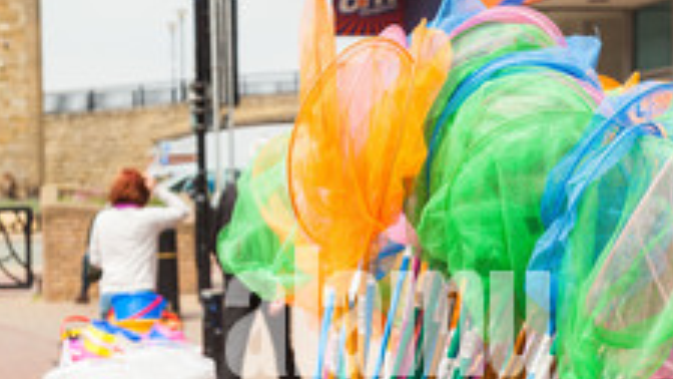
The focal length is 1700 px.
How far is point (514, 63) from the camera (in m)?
2.350
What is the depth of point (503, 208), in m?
2.188
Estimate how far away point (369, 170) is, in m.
2.346
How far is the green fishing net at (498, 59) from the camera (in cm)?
241.4
